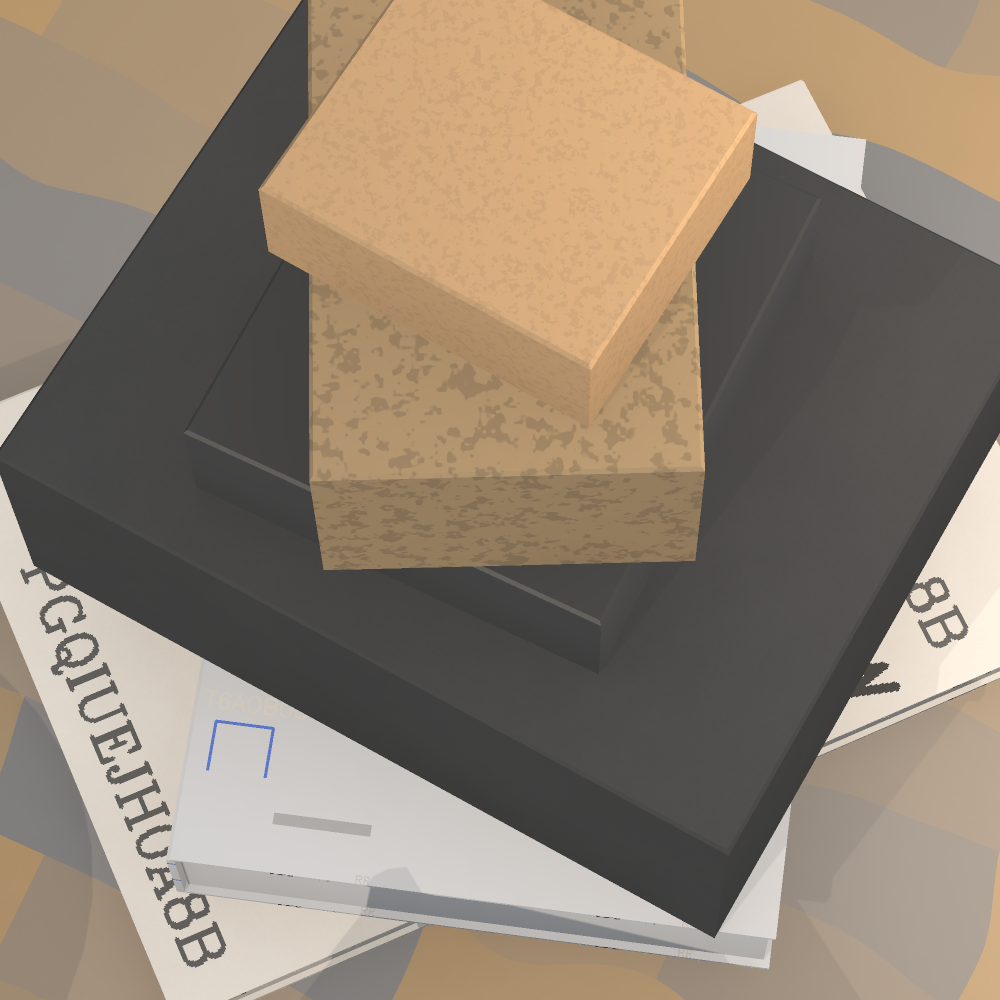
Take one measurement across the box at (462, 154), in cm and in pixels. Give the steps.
Physical size ≈ 8.0 cm
Edges: (332, 83), (685, 277)
Size in pixels = sqrt((685 - 332)^2 + (277 - 83)^2) = 403 px
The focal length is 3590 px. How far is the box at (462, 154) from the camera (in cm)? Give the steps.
Depth = focal length * physical size / size in pixels = 3590 * 8.0 / 403 = 71.3 cm
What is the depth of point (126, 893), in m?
0.869
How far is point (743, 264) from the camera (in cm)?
78.4
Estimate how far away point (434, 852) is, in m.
0.842
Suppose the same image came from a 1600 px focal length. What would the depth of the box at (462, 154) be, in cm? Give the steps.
Depth = focal length * physical size / size in pixels = 1600 * 8.0 / 403 = 31.8 cm
